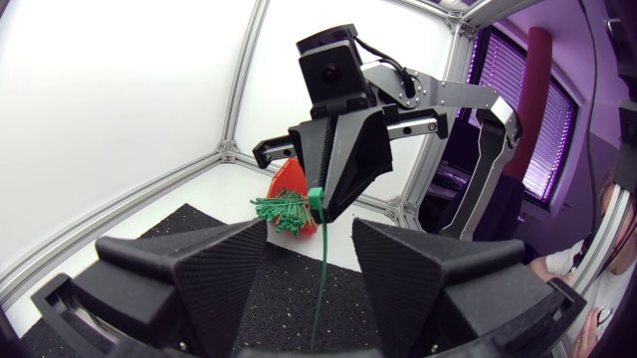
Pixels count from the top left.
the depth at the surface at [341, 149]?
About 12.7 cm
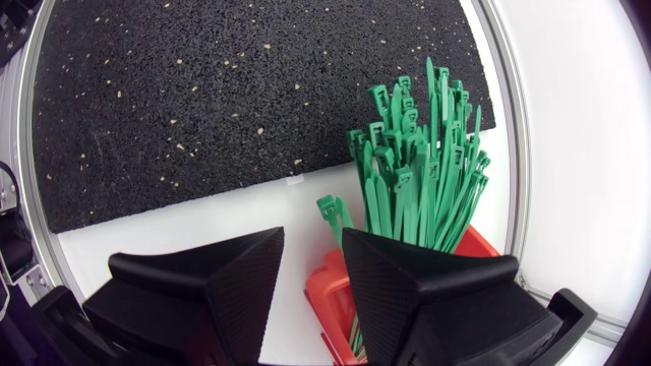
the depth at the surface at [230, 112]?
About 16.3 cm
